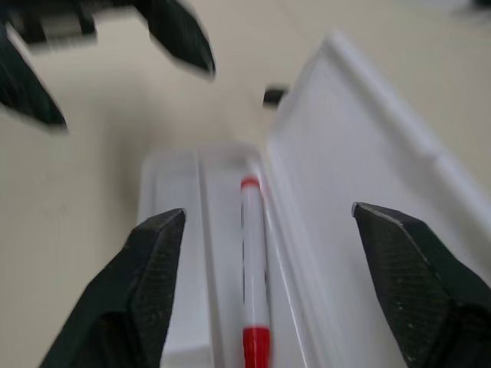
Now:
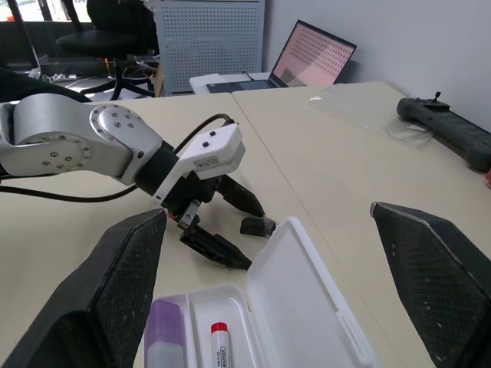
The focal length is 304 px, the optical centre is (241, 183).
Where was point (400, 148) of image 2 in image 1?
[456, 35]
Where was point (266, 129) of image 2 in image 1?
[295, 12]
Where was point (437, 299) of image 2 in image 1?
on the gripper
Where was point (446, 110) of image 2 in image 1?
out of view
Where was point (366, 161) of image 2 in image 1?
[411, 46]
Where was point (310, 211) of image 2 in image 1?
hidden
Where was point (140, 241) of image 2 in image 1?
on the gripper
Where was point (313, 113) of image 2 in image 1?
out of view
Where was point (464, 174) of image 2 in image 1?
out of view
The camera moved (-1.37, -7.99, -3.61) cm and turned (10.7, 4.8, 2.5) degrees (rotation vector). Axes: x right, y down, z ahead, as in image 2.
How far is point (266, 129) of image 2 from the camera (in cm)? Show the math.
In image 1: (295, 12)
Lens distortion: small
Corrected for the turn = (295, 12) rotated by (-10.7, -4.8, -2.5) degrees = (260, 80)
Disparity in y = 80 − 129 = -49 px
Pixels from centre = 80 − 183 = -103 px
Depth = (focal length × move down − pixels from centre × move ahead) ÷ disparity = (304 × (-7.99) − (-103) × (-3.61)) ÷ (-49) = (-2428.96 − 371.83) ÷ (-49) = -2800.79 ÷ (-49) = 57.2 cm
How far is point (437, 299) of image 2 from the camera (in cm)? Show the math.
In image 1: it moves with the camera, so can't triangulate
Depth ≈ 6.9 cm
